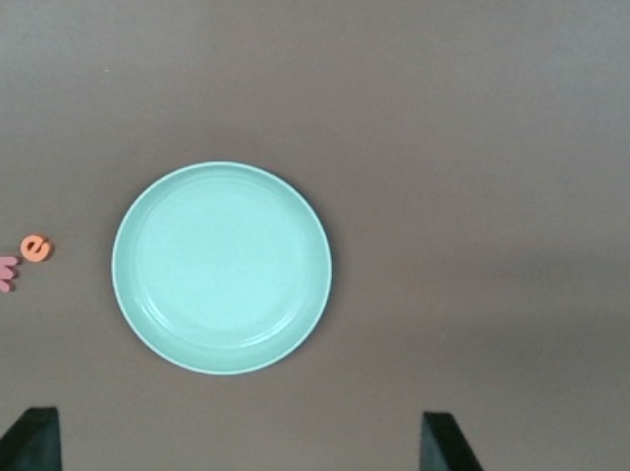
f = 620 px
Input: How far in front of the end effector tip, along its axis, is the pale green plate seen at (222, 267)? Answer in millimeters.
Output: 411 mm
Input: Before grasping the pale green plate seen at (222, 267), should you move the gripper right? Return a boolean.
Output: false
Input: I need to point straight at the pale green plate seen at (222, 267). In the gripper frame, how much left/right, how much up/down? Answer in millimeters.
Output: left: 45 mm, down: 49 mm
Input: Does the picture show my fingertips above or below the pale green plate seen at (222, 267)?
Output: below
